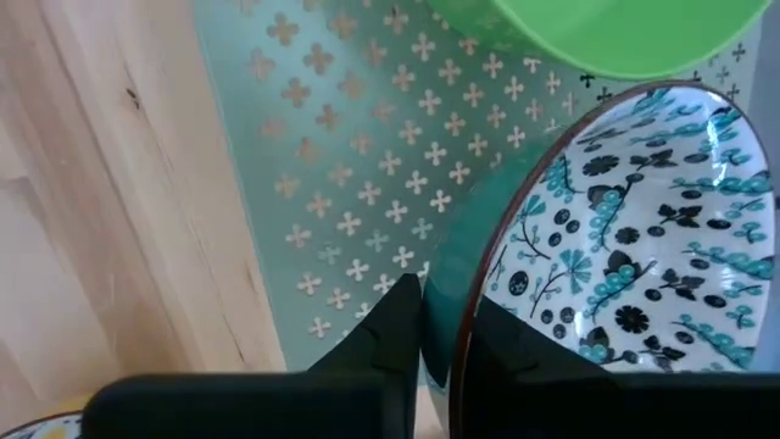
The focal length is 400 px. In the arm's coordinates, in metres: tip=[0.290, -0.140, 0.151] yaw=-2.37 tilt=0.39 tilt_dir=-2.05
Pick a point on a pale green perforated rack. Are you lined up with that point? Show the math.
Pale green perforated rack: pixel (354, 157)
Spot straight below the gripper: (316, 196)
Error right in the image ≈ 0.026 m
Error up in the image ≈ 0.024 m
Image right, in the arm's axes = (cos(yaw), sin(yaw)) = (cos(-2.37), sin(-2.37)) = (-0.717, -0.697)
Image up, in the arm's axes = (-sin(yaw), cos(yaw)) = (0.697, -0.717)
Move = error right · image right + error up · image up = 0.026 · (-0.717, -0.697) + 0.024 · (0.697, -0.717) = (-0.002, -0.035) m
Goal = tip + move = (0.290, -0.140) + (-0.002, -0.035) = (0.288, -0.175) m
Distance to move = √((-0.002)² + (-0.035)²) = 0.035 m
Lined up (within 0.02 m)? 0.035 ≥ 0.02, so no
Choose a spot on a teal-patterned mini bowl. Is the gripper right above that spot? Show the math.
Teal-patterned mini bowl: pixel (635, 232)
Spot straight below the gripper: (316, 196)
Error right in the image ≈ 0.095 m
Error up in the image ≈ 0.005 m (measured in the arm's xy plane; from this camera angle, the point appears below the landing spot)
Image right, in the arm's axes = (cos(yaw), sin(yaw)) = (cos(-2.37), sin(-2.37)) = (-0.717, -0.697)
Image up, in the arm's axes = (-sin(yaw), cos(yaw)) = (0.697, -0.717)
Move = error right · image right + error up · image up = 0.095 · (-0.717, -0.697) + 0.005 · (0.697, -0.717) = (-0.065, -0.070) m
Goal = tip + move = (0.290, -0.140) + (-0.065, -0.070) = (0.225, -0.210) m
Distance to move = √((-0.065)² + (-0.070)²) = 0.096 m
Lined up (within 0.02 m)? 0.096 ≥ 0.02, so no
